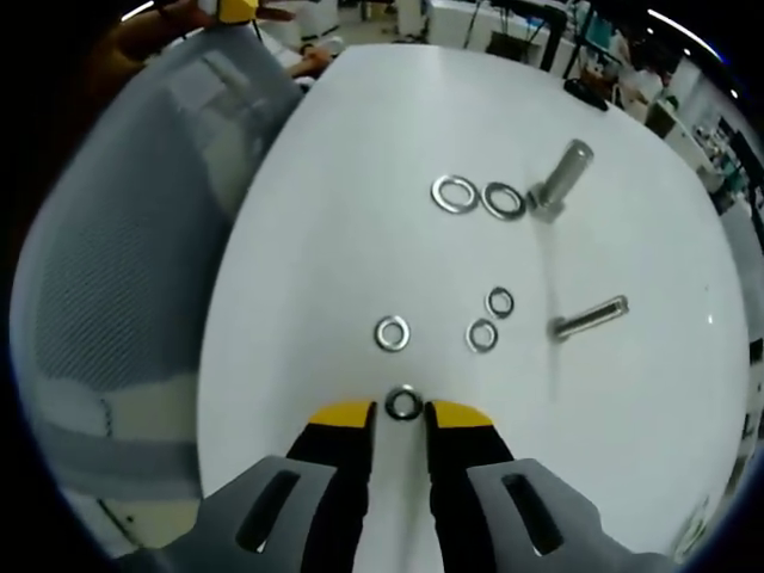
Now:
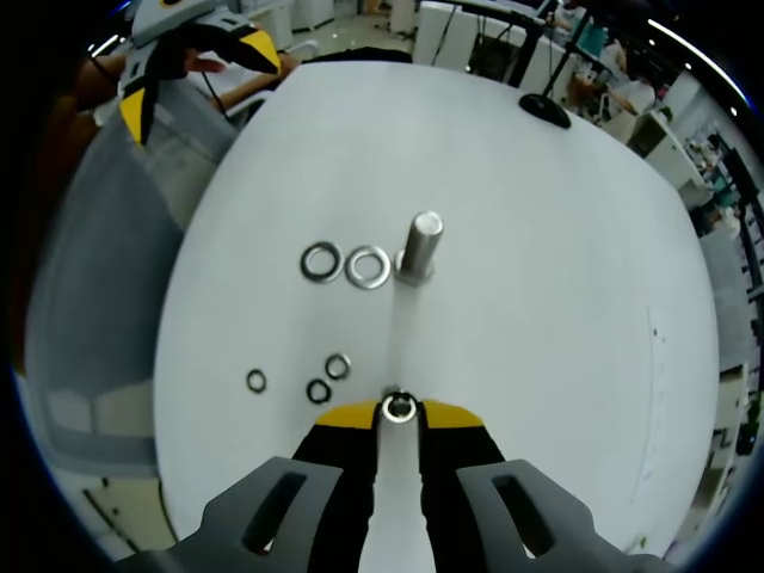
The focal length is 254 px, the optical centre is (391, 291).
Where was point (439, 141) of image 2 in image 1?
[518, 110]
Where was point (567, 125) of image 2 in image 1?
[605, 109]
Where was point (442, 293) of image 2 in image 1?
[569, 230]
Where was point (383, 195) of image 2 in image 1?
[492, 145]
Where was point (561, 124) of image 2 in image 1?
[600, 107]
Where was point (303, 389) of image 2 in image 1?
[460, 334]
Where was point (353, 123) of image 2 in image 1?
[434, 89]
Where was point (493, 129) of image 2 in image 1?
[553, 106]
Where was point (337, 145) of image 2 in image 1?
[427, 103]
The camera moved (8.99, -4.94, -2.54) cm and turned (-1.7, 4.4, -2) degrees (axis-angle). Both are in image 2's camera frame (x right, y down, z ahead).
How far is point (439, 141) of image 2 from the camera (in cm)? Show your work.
Match in image 1: (518, 110)
Lens distortion: too large to triangulate
Depth by eye: about 25.3 cm
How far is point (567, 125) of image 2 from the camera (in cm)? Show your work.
Match in image 1: (605, 109)
Lens distortion: too large to triangulate
Depth by eye: about 29.9 cm
